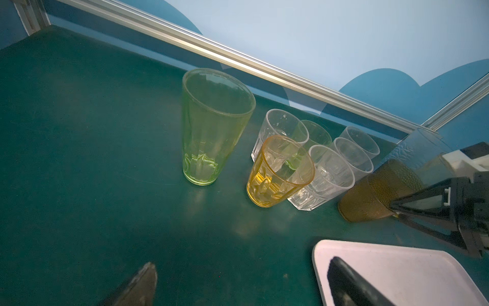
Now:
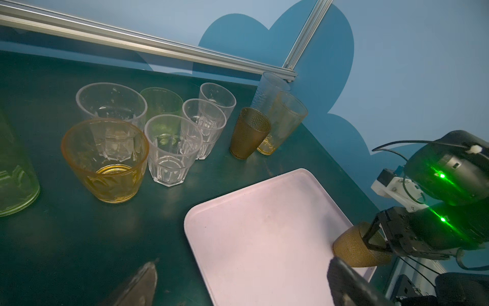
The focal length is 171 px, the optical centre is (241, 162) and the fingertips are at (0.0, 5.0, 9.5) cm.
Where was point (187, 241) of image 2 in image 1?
[313, 271]
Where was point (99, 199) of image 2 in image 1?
[249, 196]
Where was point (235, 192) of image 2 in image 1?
[361, 244]
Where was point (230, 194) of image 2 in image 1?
[356, 244]
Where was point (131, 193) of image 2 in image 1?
[272, 202]
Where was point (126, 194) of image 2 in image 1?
[268, 201]
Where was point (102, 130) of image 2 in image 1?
[274, 144]
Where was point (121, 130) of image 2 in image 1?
[288, 149]
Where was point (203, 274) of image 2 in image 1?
out of view
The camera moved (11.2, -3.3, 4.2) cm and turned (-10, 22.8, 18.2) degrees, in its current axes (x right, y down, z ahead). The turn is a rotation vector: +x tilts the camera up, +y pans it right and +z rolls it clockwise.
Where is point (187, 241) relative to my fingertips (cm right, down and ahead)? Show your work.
Match in image 1: (313, 271)
Lens distortion: small
With the camera's turn undone = (313, 271) rotated by (10, -22.8, -18.2) degrees = (260, 212)
Disparity in x = 260 − 187 = 73 px
Pixels from centre = 260 − 241 = 19 px
Depth = (focal length × move right − pixels from centre × move ahead) / disparity = (171 × 11.2 − 19 × 4.2) / 73 = (1915.2 − 79.8) / 73 = 1835.4 / 73 = 25.1 cm
Right of the camera ≈ -7.9 cm
Down from the camera ≈ 10.8 cm
Offset = (right, down, depth) − fingertips = (-7.9, 10.8, 25.1) − (0.0, 5.0, 9.5) = (-7.9, 5.8, 15.6) cm
Would the fingertips close on that exact spot? no
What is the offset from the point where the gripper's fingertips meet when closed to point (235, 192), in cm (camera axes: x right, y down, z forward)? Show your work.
Match in image 1: (361, 244)
Lens distortion: small
With the camera's turn undone = (361, 244) rotated by (10, -22.8, -18.2) degrees = (286, 177)
Disparity in x = 286 − 235 = 51 px
Pixels from centre = 286 − 241 = 45 px
Depth = (focal length × move right − pixels from centre × move ahead) / disparity = (171 × 11.2 − 45 × 4.2) / 51 = (1915.2 − 189) / 51 = 1726.2 / 51 = 33.8 cm
Right of the camera ≈ -1.2 cm
Down from the camera ≈ 5.5 cm
Offset = (right, down, depth) − fingertips = (-1.2, 5.5, 33.8) − (0.0, 5.0, 9.5) = (-1.2, 0.5, 24.3) cm
Would the fingertips close on that exact spot? no
